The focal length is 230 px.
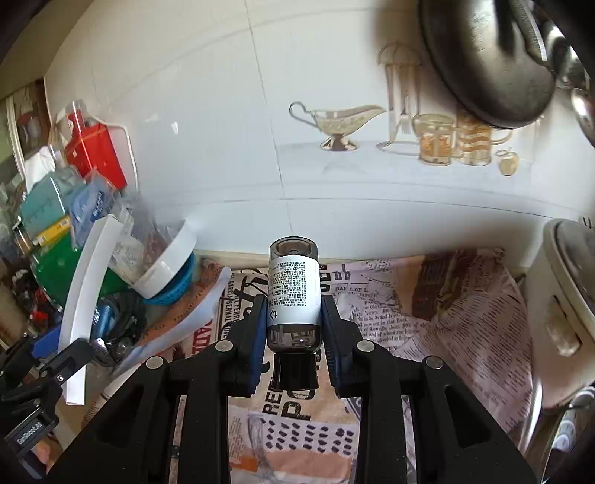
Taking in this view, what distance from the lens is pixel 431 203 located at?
377mm

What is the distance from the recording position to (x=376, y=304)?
37.7cm

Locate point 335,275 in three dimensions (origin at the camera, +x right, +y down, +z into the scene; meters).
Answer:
(0.089, 0.059, 0.447)

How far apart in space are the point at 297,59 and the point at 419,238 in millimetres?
413

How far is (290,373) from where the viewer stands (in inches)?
3.83

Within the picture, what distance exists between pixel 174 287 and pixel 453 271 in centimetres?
56.3

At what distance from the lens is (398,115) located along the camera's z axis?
30.1 centimetres

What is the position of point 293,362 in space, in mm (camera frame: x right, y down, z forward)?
(1, 56, 100)

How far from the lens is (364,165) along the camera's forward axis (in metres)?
0.380

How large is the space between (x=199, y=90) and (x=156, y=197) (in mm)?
267

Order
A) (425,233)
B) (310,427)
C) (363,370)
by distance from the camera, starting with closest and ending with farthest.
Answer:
1. (363,370)
2. (310,427)
3. (425,233)

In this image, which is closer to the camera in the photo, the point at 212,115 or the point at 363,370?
the point at 363,370

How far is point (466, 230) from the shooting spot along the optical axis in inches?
14.78

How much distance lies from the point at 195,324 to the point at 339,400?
0.289m

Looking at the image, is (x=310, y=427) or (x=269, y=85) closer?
(x=310, y=427)

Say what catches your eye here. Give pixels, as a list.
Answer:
- white box [89, 298]
- white appliance [565, 317]
- small dark glass bottle [294, 298]

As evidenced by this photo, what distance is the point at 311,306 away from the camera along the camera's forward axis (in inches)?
4.44

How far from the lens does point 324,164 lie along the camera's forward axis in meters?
0.397
